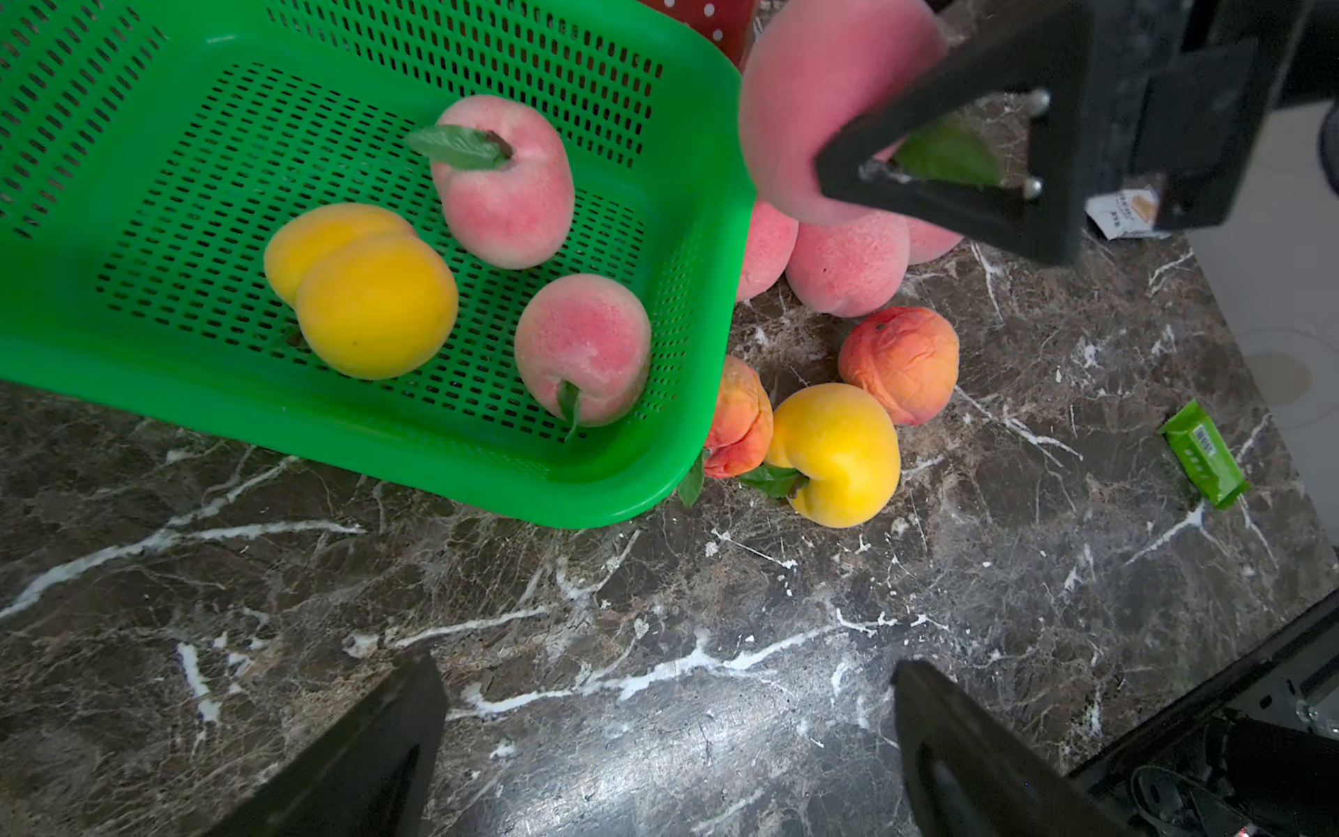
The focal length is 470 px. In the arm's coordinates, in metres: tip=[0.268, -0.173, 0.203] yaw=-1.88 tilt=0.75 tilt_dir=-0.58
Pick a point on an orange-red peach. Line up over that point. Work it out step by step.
Orange-red peach: at (740, 420)
Spot straight below the gripper: (584, 593)
Offset right in the picture: about 0.077 m
Offset up in the picture: about 0.088 m
Picture right, in the arm's axes = (cos(yaw), sin(yaw)) = (cos(-1.88), sin(-1.88)) = (-0.304, -0.953)
Picture up, in the arm's axes = (-sin(yaw), cos(yaw)) = (0.953, -0.304)
Move = offset right * picture right + offset up * picture up = 0.077 * (-0.304, -0.953) + 0.088 * (0.953, -0.304) = (0.060, -0.100) m
Target = tip + move = (0.268, -0.173) + (0.060, -0.100) = (0.328, -0.273) m
Distance to move = sqrt(0.060^2 + (-0.100)^2) = 0.117 m
Lined up to begin with (within 0.02 m)? 0.117 >= 0.02, so no
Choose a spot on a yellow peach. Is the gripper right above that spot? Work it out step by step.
Yellow peach: at (834, 464)
Spot straight below the gripper: (584, 593)
Offset right in the picture: about 0.133 m
Offset up in the picture: about 0.067 m
Picture right, in the arm's axes = (cos(yaw), sin(yaw)) = (cos(-1.88), sin(-1.88)) = (-0.304, -0.953)
Picture up, in the arm's axes = (-sin(yaw), cos(yaw)) = (0.953, -0.304)
Move = offset right * picture right + offset up * picture up = 0.133 * (-0.304, -0.953) + 0.067 * (0.953, -0.304) = (0.023, -0.147) m
Target = tip + move = (0.268, -0.173) + (0.023, -0.147) = (0.291, -0.320) m
Distance to move = sqrt(0.023^2 + (-0.147)^2) = 0.149 m
Lined up (within 0.02 m)? 0.149 >= 0.02, so no
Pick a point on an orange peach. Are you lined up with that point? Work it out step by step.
Orange peach: at (902, 363)
Spot straight below the gripper: (584, 593)
Offset right in the picture: about 0.190 m
Offset up in the picture: about 0.130 m
Picture right, in the arm's axes = (cos(yaw), sin(yaw)) = (cos(-1.88), sin(-1.88)) = (-0.304, -0.953)
Picture up, in the arm's axes = (-sin(yaw), cos(yaw)) = (0.953, -0.304)
Move = offset right * picture right + offset up * picture up = 0.190 * (-0.304, -0.953) + 0.130 * (0.953, -0.304) = (0.066, -0.221) m
Target = tip + move = (0.268, -0.173) + (0.066, -0.221) = (0.334, -0.394) m
Distance to move = sqrt(0.066^2 + (-0.221)^2) = 0.231 m
Lined up (within 0.02 m)? 0.231 >= 0.02, so no
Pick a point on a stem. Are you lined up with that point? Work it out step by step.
Stem: at (501, 144)
Spot straight below the gripper: (584, 593)
Offset right in the picture: about -0.057 m
Offset up in the picture: about 0.214 m
Picture right, in the arm's axes = (cos(yaw), sin(yaw)) = (cos(-1.88), sin(-1.88)) = (-0.304, -0.953)
Picture up, in the arm's axes = (-sin(yaw), cos(yaw)) = (0.953, -0.304)
Move = offset right * picture right + offset up * picture up = -0.057 * (-0.304, -0.953) + 0.214 * (0.953, -0.304) = (0.221, -0.011) m
Target = tip + move = (0.268, -0.173) + (0.221, -0.011) = (0.489, -0.184) m
Distance to move = sqrt(0.221^2 + (-0.011)^2) = 0.221 m
Lined up (within 0.02 m)? 0.221 >= 0.02, so no
